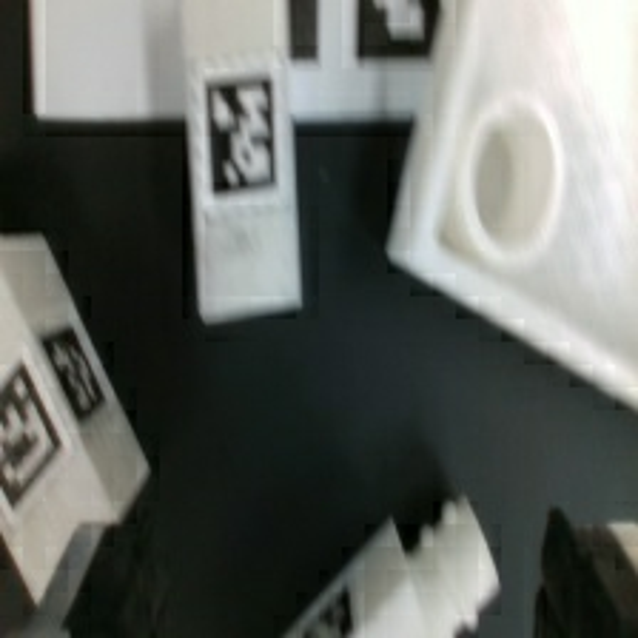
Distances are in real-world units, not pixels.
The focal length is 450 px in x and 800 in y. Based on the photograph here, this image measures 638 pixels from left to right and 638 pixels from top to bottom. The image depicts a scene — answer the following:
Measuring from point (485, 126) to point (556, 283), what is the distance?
0.055m

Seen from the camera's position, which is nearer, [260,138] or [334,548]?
[260,138]

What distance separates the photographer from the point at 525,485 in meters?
0.178

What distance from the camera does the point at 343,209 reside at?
166 mm

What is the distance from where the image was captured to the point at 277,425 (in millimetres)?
171

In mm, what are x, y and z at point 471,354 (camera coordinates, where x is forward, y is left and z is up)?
(173, -57, -9)

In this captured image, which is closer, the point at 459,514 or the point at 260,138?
the point at 260,138

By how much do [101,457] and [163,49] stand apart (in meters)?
0.080

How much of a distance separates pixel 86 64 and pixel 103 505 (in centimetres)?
8.5

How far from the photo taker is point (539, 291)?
0.171 meters

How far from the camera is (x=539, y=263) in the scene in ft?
0.559

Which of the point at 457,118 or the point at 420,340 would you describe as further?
the point at 420,340

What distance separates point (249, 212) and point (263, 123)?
1.5 cm

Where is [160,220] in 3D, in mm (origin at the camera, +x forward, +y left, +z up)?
(163, 59, 19)

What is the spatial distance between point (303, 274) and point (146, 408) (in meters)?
0.065

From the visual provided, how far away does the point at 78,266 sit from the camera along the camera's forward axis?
16.2cm

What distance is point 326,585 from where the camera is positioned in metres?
0.177

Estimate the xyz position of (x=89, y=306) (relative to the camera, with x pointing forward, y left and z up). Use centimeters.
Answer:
(16.3, 8.5, 0.2)

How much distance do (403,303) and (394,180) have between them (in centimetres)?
2.6

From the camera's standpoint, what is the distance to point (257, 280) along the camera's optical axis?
13.6cm

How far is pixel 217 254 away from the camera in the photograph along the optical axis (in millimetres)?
135
